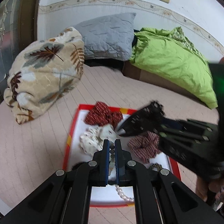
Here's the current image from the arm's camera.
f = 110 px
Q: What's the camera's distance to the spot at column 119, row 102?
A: Roughly 39.9 centimeters
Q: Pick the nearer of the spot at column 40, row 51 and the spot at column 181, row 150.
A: The spot at column 181, row 150
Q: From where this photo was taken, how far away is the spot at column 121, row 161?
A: Roughly 7.9 centimeters
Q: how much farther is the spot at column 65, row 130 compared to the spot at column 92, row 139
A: Roughly 4.4 centimeters
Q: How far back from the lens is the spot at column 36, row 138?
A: Roughly 22.6 centimeters
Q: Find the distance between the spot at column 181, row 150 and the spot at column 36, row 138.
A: Roughly 30.8 centimeters
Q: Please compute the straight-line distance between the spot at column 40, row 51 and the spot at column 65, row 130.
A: Roughly 29.1 centimeters
